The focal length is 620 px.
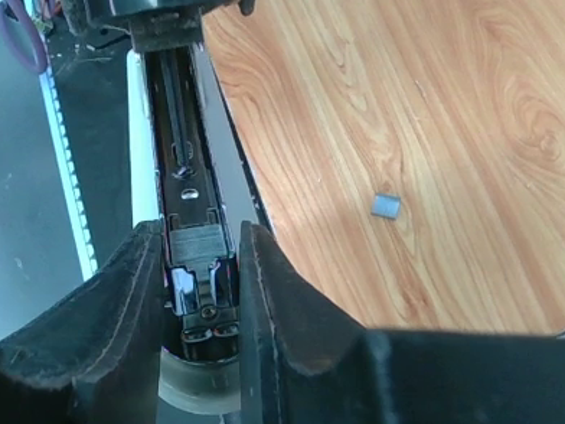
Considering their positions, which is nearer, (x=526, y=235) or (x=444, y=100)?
(x=526, y=235)

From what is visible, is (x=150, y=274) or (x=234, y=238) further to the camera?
(x=234, y=238)

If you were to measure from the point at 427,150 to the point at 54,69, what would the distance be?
0.927 feet

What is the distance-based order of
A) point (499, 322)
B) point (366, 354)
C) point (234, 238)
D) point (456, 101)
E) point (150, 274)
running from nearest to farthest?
point (366, 354), point (150, 274), point (234, 238), point (499, 322), point (456, 101)

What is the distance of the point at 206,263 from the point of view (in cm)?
12.7

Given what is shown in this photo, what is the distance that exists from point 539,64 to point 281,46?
159 millimetres

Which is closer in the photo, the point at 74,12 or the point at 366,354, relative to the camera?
the point at 366,354

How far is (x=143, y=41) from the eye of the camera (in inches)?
4.16

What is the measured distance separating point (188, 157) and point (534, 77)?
1.035ft

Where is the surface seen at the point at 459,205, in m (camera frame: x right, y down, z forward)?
(0.100, -0.005, 0.374)

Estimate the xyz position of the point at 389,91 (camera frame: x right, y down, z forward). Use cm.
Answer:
(6.7, -7.7, 39.9)

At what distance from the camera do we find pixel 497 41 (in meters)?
0.39

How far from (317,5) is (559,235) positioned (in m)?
0.21

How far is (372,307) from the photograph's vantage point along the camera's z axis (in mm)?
370

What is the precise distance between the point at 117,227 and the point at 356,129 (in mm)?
170

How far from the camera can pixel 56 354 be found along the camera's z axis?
70mm

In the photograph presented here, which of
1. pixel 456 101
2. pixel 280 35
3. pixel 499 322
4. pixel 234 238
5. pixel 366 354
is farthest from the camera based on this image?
pixel 280 35

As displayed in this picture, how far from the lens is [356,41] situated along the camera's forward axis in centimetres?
41.3

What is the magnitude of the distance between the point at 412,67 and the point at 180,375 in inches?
12.43

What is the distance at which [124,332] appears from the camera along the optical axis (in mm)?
81

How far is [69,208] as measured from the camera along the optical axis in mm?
424

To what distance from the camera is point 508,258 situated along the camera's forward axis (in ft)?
1.19

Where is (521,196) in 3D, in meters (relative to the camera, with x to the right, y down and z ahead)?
(0.132, -0.009, 0.368)
